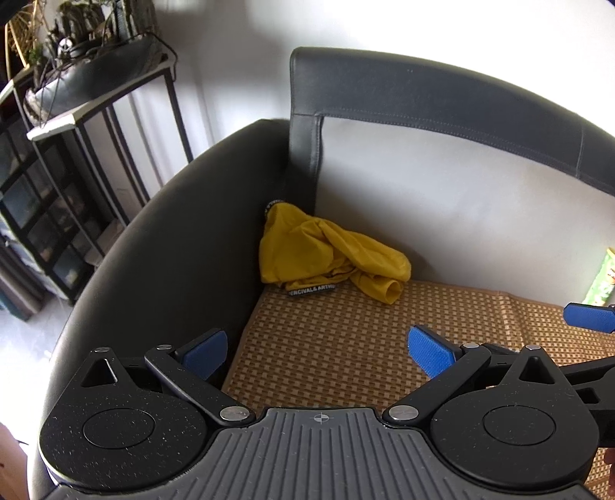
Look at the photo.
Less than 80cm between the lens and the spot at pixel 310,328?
Yes

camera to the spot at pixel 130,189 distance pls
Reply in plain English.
Maybe 94.7cm.

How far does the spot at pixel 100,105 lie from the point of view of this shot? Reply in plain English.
The spot at pixel 100,105 sits about 36.4cm away.

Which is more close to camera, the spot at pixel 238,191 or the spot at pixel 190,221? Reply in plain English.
Closer: the spot at pixel 190,221

